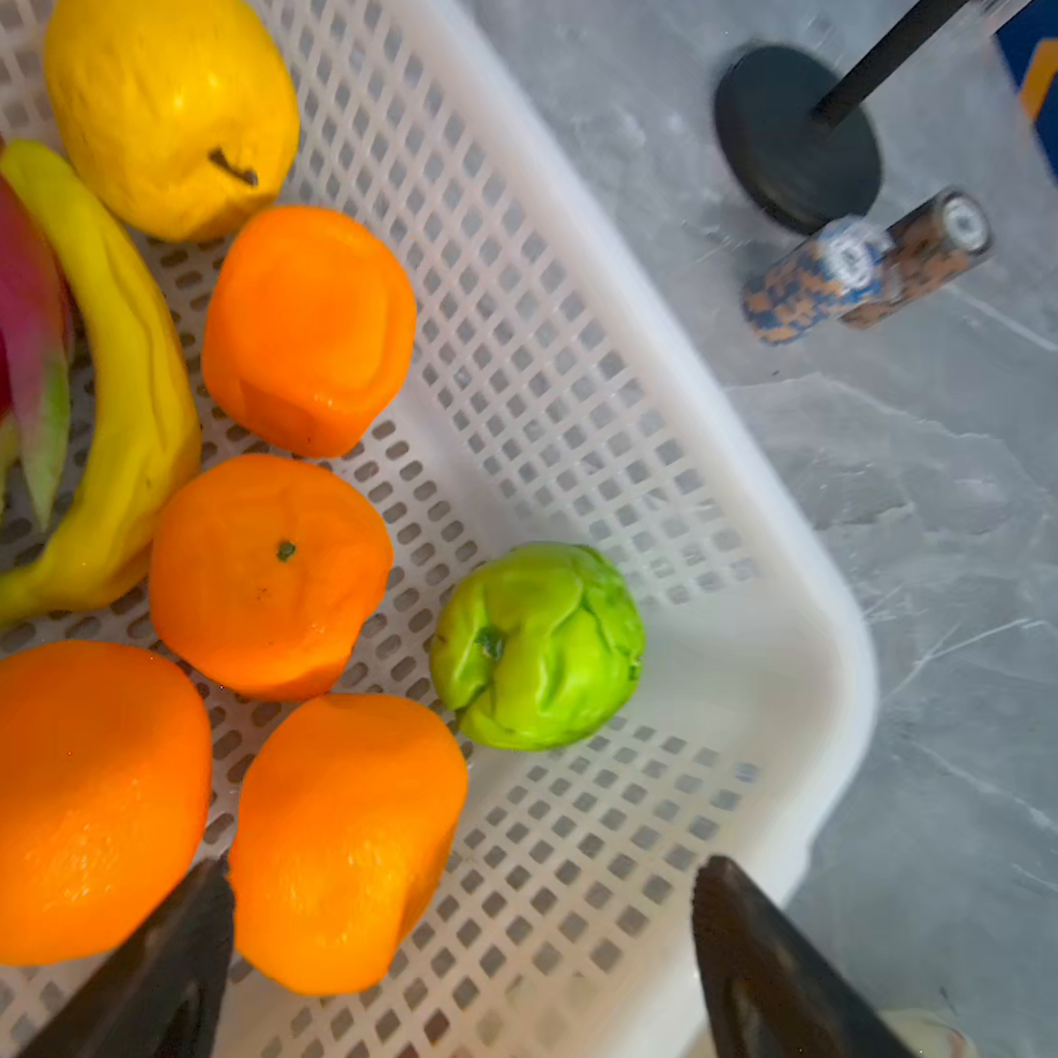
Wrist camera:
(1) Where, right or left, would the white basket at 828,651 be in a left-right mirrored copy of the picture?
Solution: left
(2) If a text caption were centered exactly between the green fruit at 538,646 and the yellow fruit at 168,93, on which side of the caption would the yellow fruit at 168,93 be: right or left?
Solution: left
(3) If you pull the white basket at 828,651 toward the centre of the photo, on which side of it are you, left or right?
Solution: left
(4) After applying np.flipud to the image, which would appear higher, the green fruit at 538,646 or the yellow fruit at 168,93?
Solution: the green fruit
